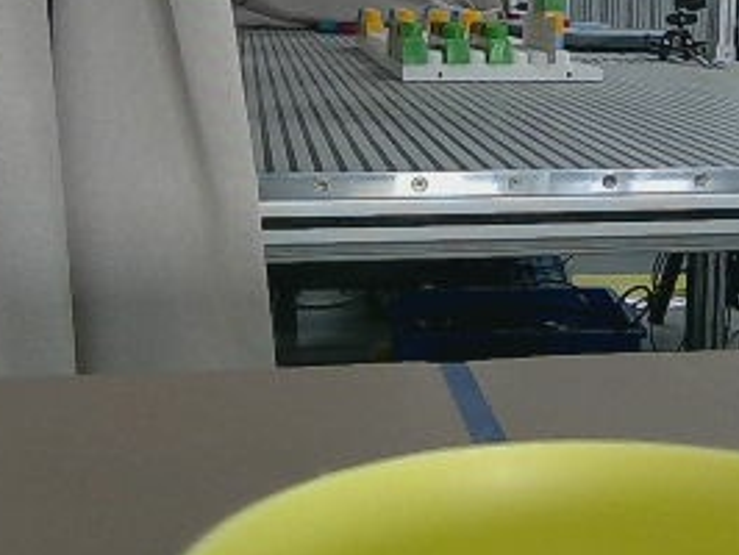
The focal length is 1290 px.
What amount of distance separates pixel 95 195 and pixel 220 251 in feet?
0.32

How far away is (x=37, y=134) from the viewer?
0.91 metres

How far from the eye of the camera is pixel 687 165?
109.0 cm

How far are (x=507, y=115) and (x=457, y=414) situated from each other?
1035 mm

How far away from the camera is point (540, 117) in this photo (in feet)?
4.56

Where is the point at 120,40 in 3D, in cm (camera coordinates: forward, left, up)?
(93.4, 17.7, 17.1)

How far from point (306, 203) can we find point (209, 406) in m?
0.60

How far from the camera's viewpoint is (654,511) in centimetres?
13.9

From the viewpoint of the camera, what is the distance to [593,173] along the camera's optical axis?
1040 mm

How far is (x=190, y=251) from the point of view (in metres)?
0.95

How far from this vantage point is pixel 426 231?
1.03 metres

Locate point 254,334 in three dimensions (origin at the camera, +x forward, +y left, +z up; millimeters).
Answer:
(968, 83, -41)

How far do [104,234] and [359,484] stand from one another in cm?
84.0

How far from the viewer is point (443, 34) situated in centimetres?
192.4

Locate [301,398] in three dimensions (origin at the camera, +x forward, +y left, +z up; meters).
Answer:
(0.427, 0.021, -0.038)

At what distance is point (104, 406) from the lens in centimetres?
42.3
